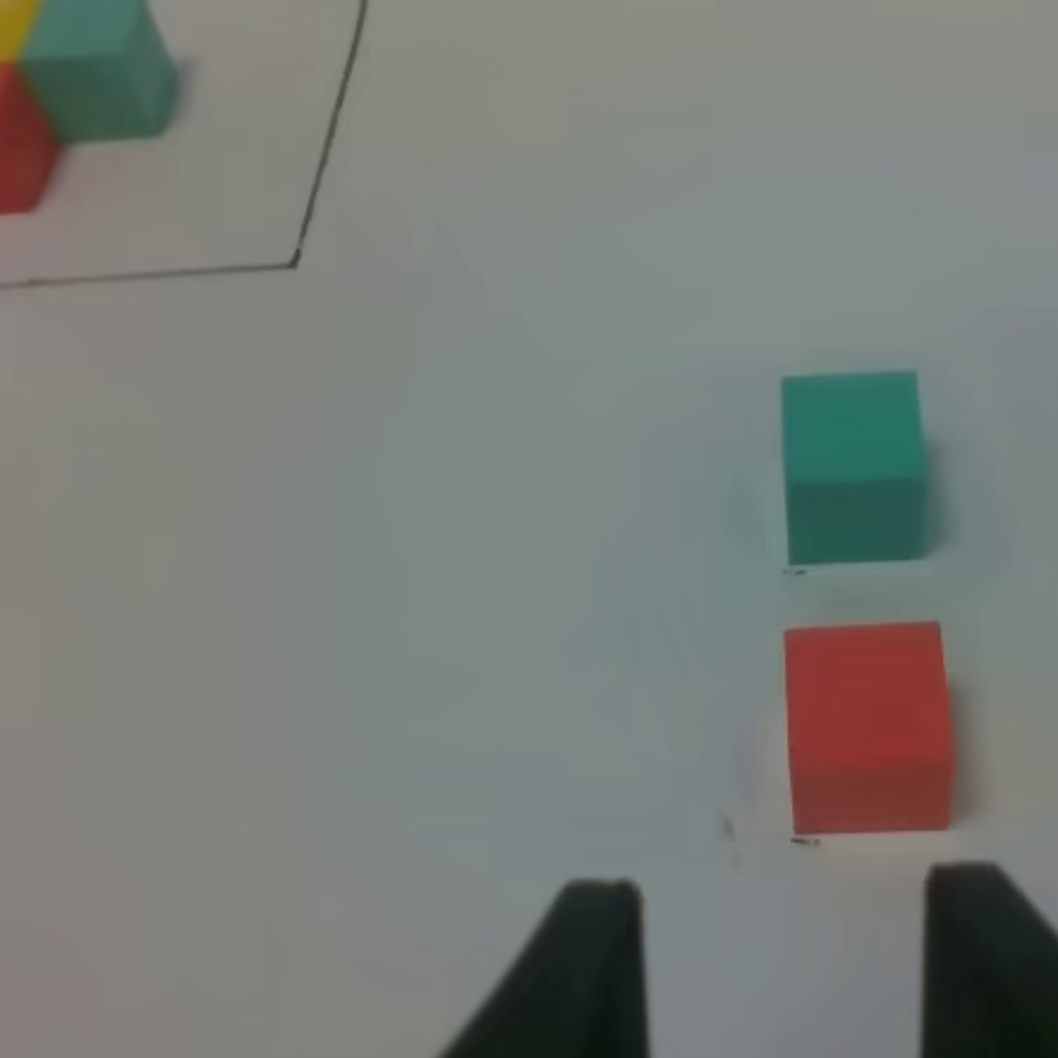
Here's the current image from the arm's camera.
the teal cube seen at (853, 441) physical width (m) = 0.04
